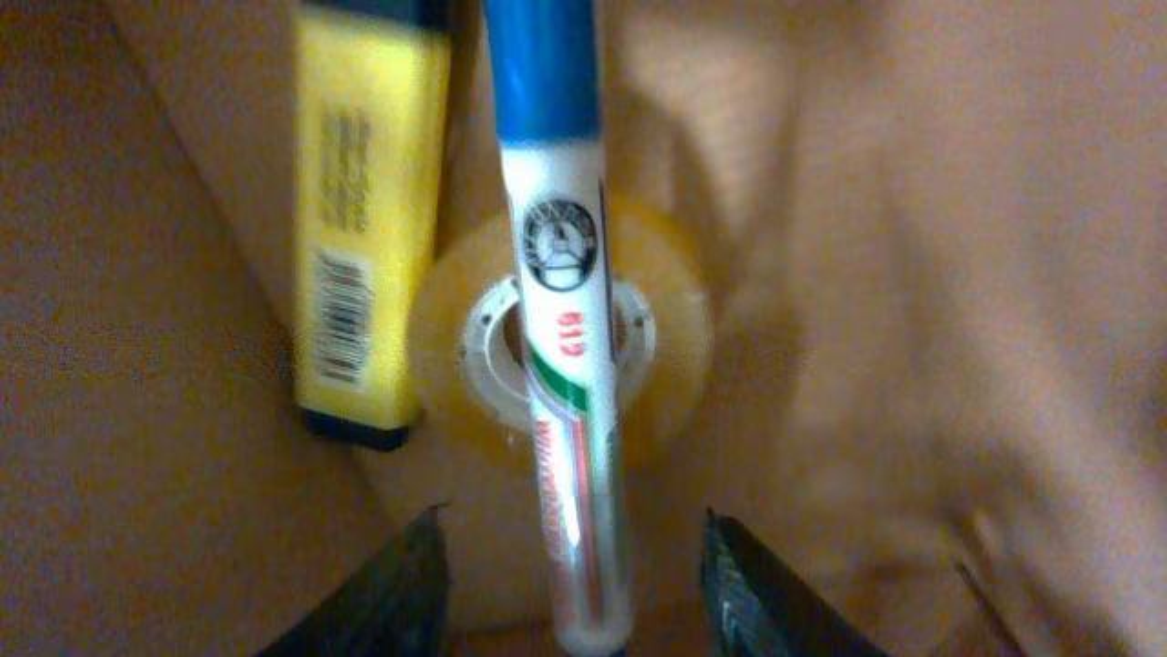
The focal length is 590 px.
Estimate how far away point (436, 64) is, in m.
0.097
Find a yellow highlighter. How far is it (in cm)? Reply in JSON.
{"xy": [374, 46], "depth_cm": 9.5}
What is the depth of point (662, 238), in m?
0.107
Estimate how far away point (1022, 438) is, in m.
0.120
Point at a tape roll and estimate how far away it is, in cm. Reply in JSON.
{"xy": [464, 318], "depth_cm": 10.8}
